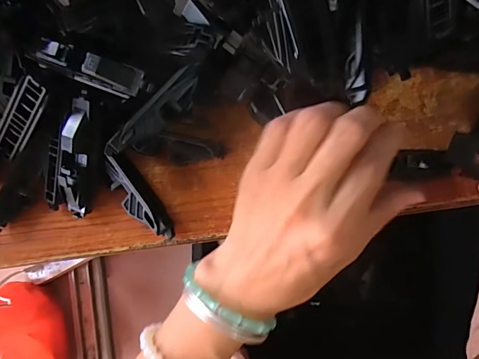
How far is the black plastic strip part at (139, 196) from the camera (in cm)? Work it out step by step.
Edges: (106, 154), (169, 240)
Real span ≈ 7.0 cm
Span in pixels = √((169 − 106)² + (240 − 154)²) = 107 px
Focal length ≈ 400 px
Distance = focal length × real span ÷ span in pixels = 400 × 7.0 ÷ 107 = 26.2 cm
